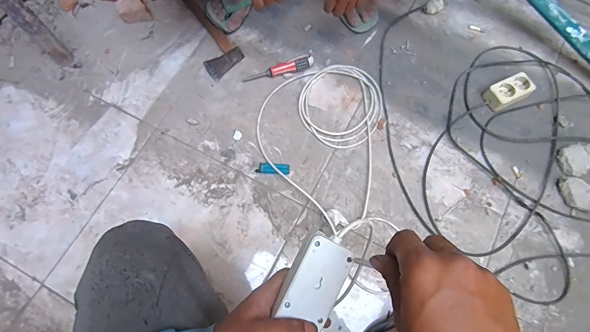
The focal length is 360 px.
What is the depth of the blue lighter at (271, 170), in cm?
80.8
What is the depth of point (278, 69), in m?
0.868
